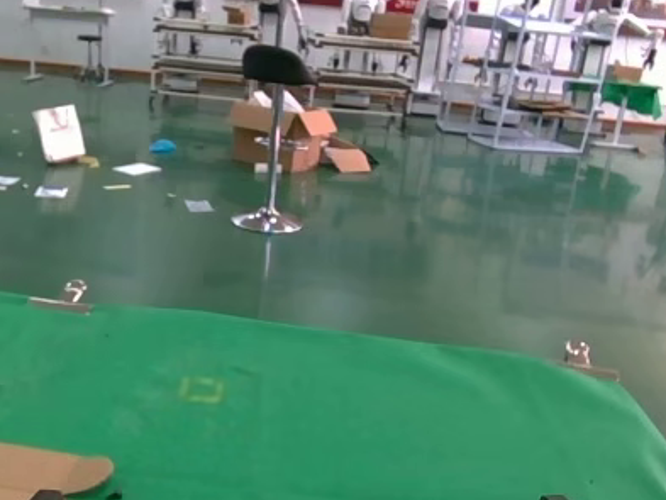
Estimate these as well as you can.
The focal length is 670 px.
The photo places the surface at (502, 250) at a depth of 2.95 metres.
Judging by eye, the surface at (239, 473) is 0.52 metres from the camera.
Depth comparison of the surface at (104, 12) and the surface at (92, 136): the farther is the surface at (104, 12).
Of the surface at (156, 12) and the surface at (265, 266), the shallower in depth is the surface at (265, 266).
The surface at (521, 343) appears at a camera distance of 2.23 metres.
